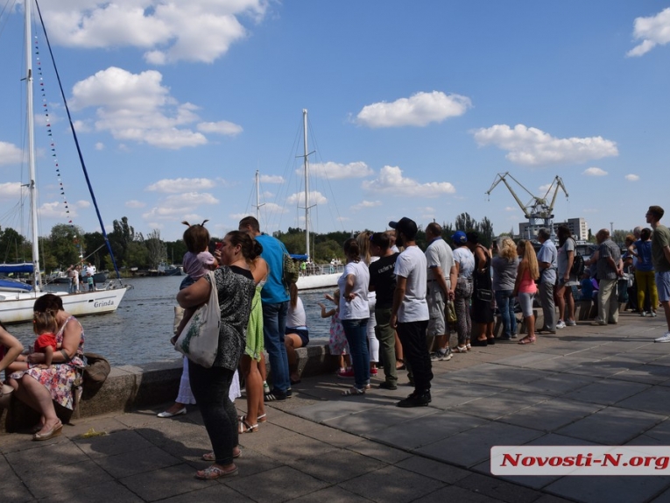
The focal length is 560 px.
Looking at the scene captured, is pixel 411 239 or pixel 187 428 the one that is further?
pixel 411 239

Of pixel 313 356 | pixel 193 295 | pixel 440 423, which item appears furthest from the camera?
pixel 313 356

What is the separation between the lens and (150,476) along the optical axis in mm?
3765

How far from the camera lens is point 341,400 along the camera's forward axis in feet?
18.7

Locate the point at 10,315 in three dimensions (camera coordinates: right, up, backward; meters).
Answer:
(-16.54, -3.29, -28.27)

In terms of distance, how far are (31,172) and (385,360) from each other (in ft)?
84.7

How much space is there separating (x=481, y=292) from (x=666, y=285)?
8.47 feet

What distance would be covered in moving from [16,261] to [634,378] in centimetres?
4860

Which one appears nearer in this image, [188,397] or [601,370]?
[188,397]

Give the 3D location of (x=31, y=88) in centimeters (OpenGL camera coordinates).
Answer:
(-1463, 782, -2669)

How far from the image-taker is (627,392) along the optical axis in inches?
219

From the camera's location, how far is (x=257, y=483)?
11.9ft

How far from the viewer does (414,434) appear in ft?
14.7

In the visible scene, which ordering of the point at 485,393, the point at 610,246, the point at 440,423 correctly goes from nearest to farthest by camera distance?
the point at 440,423, the point at 485,393, the point at 610,246

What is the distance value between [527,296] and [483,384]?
3.04 meters

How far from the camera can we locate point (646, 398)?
5303mm

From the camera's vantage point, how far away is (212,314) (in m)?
3.70

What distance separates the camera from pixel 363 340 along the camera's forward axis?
5979 mm

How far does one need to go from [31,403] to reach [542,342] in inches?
278

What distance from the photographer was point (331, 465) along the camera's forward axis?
390cm

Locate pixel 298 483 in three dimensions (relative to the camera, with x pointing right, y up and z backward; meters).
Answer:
(-0.24, -1.49, -3.61)

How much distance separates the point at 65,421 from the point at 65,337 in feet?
2.46
